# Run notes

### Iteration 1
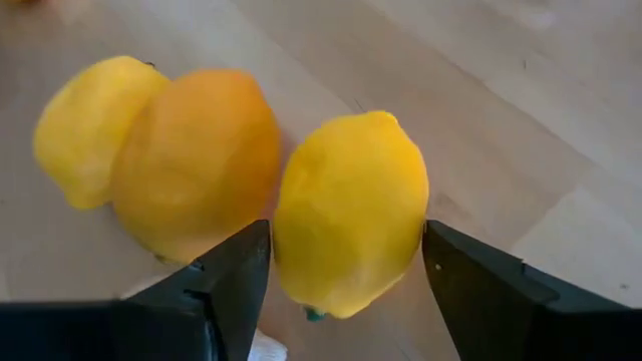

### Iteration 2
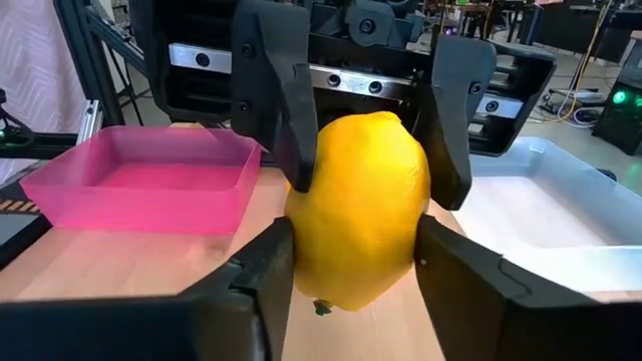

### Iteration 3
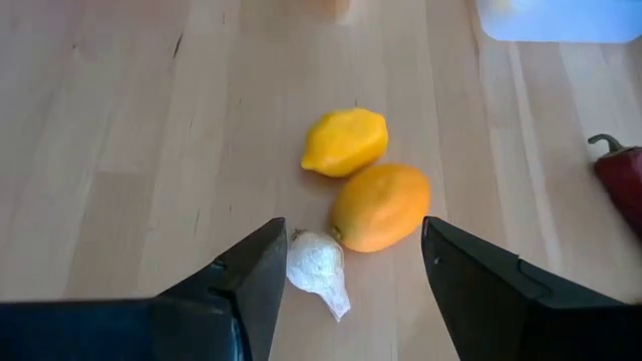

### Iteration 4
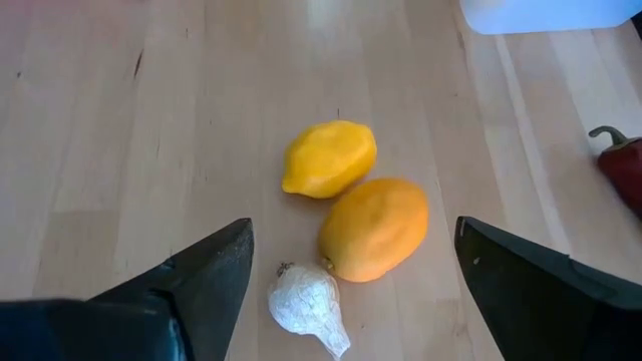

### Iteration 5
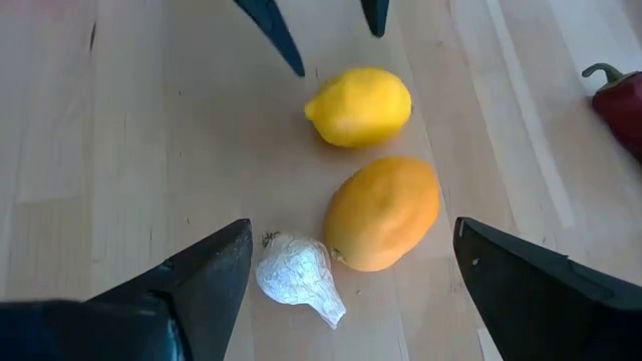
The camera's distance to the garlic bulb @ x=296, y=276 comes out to 6.8in.
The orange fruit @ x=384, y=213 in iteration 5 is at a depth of 6.7in.
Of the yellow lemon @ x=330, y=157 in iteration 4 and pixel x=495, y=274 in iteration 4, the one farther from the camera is the yellow lemon @ x=330, y=157 in iteration 4.
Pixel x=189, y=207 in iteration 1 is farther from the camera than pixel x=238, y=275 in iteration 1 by 1.3in.
